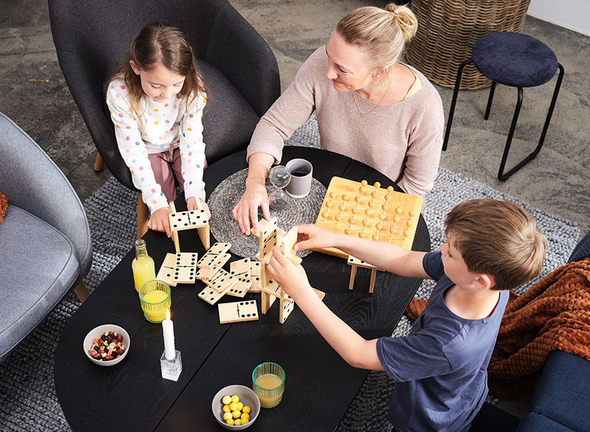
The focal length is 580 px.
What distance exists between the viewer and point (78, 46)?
2230mm

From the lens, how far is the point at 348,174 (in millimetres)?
1875

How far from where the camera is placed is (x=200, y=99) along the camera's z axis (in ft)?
6.63

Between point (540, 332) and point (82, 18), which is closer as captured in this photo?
point (540, 332)

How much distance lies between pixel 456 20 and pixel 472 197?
0.96 metres

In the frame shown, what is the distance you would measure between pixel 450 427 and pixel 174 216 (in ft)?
2.92

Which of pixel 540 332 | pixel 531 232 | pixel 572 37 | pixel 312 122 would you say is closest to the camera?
pixel 531 232

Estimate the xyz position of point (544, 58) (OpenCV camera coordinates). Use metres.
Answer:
(1.12, -0.71, 2.61)

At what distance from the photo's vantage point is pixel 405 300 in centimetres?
156

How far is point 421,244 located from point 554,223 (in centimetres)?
123

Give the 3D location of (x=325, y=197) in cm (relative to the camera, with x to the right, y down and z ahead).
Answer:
(9, -6, 173)

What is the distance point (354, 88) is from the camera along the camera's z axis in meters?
1.77

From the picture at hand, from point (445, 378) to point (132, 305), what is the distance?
0.80 m

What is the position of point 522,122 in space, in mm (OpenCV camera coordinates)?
(1223, -504, 3129)

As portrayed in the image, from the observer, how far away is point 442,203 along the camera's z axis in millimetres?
2672

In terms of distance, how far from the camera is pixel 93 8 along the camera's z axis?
2.27 m

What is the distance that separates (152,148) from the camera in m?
2.16

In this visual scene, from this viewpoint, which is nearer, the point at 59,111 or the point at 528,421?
the point at 528,421

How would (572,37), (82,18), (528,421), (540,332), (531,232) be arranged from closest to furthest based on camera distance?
1. (531,232)
2. (528,421)
3. (540,332)
4. (82,18)
5. (572,37)

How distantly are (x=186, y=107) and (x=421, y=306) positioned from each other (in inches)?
44.4

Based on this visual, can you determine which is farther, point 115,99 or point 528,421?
point 115,99

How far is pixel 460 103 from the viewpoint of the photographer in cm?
323

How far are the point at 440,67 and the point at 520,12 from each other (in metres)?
0.48
